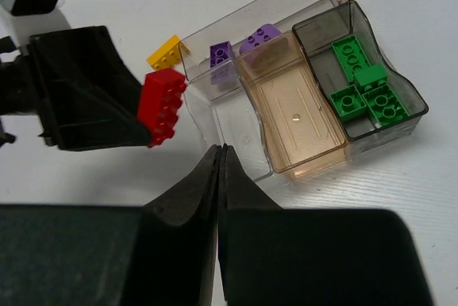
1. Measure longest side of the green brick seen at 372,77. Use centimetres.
~3.5 cm
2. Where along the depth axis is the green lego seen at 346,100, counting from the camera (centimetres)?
~36.9 cm
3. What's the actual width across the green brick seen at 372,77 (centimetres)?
~2.5 cm
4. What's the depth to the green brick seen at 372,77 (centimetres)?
~35.1 cm
